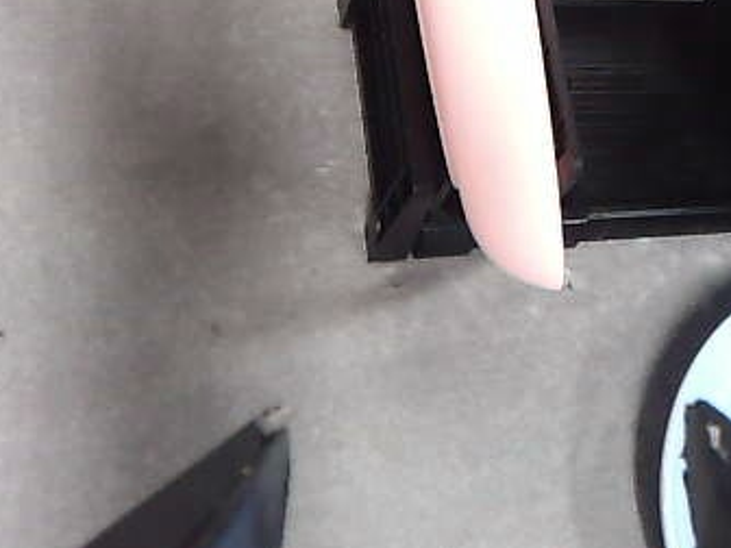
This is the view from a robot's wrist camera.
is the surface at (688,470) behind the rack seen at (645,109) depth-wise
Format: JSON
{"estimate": false}
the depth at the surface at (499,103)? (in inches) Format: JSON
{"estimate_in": 10.1}
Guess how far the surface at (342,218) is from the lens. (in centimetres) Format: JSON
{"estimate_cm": 40.4}
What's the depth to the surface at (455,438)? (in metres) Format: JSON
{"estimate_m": 0.387}
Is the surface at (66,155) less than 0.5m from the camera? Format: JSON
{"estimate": true}
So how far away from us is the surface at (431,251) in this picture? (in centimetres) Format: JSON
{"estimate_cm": 39.5}
